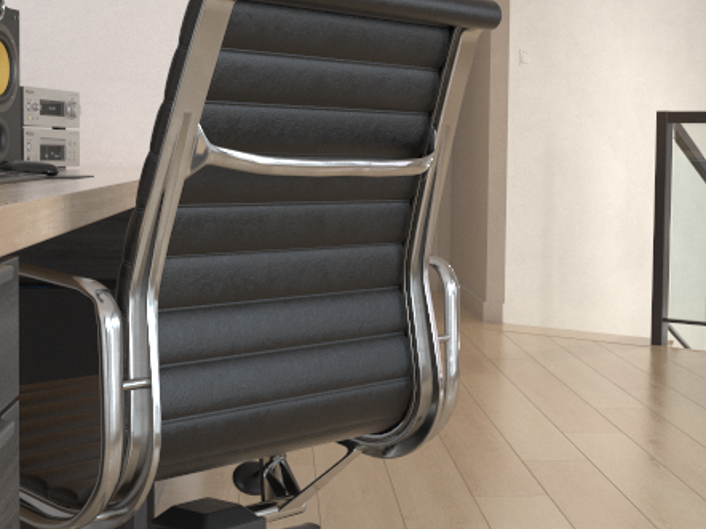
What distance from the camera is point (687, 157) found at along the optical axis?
584 cm

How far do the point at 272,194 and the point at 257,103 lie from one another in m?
0.12

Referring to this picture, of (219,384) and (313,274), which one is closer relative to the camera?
(219,384)

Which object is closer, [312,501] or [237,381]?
[237,381]

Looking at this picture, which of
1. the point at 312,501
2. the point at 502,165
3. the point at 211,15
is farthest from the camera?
the point at 502,165

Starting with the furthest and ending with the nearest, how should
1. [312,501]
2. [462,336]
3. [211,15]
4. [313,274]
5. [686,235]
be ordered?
[462,336]
[686,235]
[312,501]
[313,274]
[211,15]

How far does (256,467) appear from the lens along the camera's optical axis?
79.9 inches

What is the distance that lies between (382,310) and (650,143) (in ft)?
20.1

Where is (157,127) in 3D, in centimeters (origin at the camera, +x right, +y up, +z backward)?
(-20, 14, -148)

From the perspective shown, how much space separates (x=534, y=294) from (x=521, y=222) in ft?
1.24

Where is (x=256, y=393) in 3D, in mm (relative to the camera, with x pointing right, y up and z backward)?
(-109, -148, -1651)

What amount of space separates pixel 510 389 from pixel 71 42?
1.99 metres

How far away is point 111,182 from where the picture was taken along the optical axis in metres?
2.08

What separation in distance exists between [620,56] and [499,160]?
1153 mm

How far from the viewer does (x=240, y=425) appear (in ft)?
5.38

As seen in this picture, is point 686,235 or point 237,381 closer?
point 237,381

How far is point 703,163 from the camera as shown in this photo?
580 centimetres

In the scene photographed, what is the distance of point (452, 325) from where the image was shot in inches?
74.0

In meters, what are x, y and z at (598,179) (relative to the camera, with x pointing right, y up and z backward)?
(1.28, 0.44, -7.29)

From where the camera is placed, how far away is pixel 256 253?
1.65 m

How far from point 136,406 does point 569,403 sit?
320 centimetres

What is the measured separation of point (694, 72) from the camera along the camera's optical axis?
7987 millimetres

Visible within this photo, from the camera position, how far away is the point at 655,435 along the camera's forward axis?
403 centimetres
